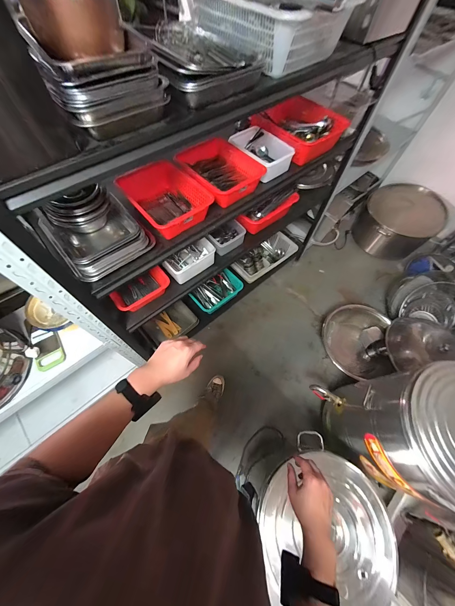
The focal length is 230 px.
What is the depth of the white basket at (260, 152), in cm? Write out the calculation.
Edges: (247, 128), (283, 173)
Actual span ≈ 24.8 cm
Span in the image = √((283 − 247)² + (173 − 128)²) = 58 px
Distance = focal length × actual span ÷ span in the image = 230 × 24.8 ÷ 58 = 98.3 cm
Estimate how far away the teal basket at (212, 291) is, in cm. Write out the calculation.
Edges: (197, 306), (237, 277)
Actual span ≈ 33.8 cm
Span in the image = √((237 − 197)² + (306 − 277)²) = 49 px
Distance = focal length × actual span ÷ span in the image = 230 × 33.8 ÷ 49 = 158.7 cm
